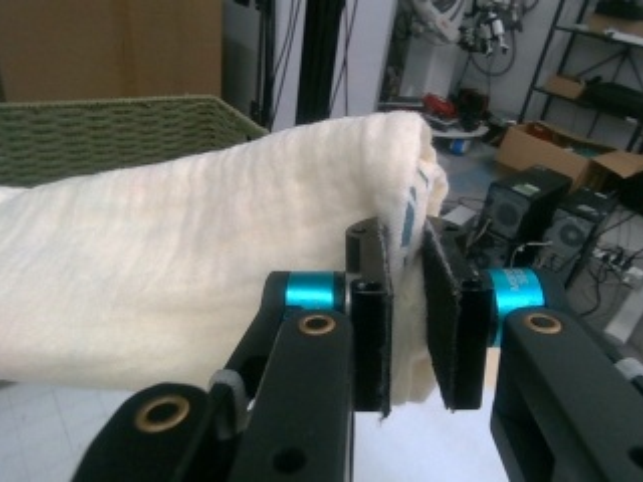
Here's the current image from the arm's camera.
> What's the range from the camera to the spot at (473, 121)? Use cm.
approx. 295.3 centimeters
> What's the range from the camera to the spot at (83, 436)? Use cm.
approx. 30.2 centimeters
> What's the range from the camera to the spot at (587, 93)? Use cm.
approx. 251.7 centimeters
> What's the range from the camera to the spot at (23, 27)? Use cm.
approx. 148.0 centimeters
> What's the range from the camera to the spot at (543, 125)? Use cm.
approx. 259.8 centimeters
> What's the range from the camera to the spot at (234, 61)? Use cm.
approx. 225.6 centimeters
